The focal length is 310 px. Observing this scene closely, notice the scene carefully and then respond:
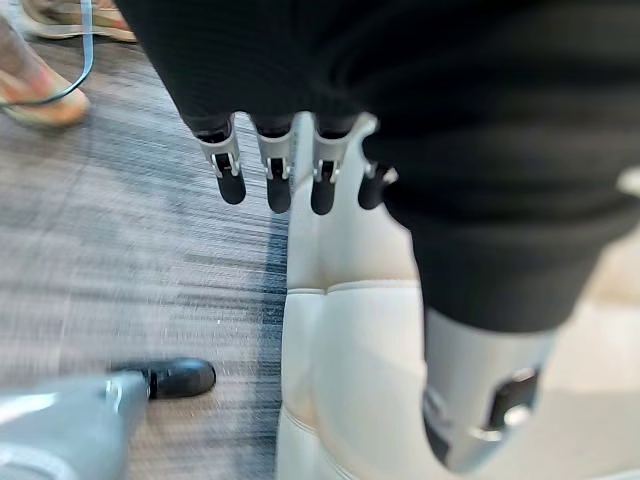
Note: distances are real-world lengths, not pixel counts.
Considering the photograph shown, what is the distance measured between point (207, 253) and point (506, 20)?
597 mm

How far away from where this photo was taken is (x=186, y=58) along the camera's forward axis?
7.2 centimetres

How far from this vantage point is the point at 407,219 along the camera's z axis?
64 mm

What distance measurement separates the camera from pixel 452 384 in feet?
0.231

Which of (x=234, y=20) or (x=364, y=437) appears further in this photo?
(x=364, y=437)

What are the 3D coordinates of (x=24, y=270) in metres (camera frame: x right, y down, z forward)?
(-0.467, 0.019, 0.485)

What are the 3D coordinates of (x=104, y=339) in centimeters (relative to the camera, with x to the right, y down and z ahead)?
(-35.4, 13.0, 50.3)

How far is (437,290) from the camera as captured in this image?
0.214 ft

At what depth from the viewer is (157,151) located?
0.592 m

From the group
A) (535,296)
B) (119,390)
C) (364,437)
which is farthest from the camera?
(119,390)

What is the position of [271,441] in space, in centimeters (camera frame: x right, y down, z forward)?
(-9.9, 33.1, 56.7)

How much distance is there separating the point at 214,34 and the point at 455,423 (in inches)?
4.00

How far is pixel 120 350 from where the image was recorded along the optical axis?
1.664ft

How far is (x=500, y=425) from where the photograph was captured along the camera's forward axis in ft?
0.237

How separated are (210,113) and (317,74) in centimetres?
4.4

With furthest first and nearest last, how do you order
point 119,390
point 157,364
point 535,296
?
point 157,364, point 119,390, point 535,296

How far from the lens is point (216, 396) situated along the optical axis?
546 millimetres

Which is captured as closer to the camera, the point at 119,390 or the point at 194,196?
the point at 119,390

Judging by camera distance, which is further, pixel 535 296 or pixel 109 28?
pixel 109 28

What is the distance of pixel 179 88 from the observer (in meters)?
0.084

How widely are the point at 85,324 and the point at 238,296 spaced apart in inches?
9.31

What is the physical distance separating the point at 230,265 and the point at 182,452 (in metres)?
0.319

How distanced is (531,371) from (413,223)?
1.54 inches
